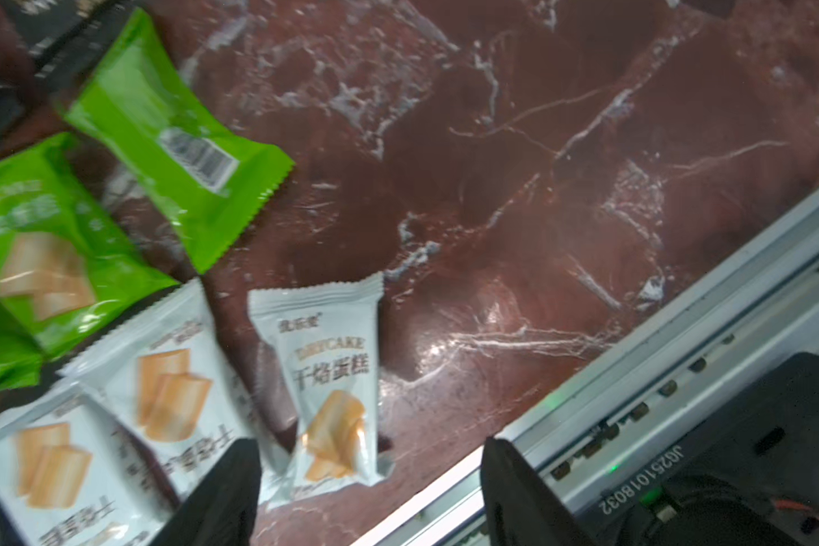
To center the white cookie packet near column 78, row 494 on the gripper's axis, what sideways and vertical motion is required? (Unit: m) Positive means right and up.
-0.115, -0.062
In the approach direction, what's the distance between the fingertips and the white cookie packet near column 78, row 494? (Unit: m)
0.029
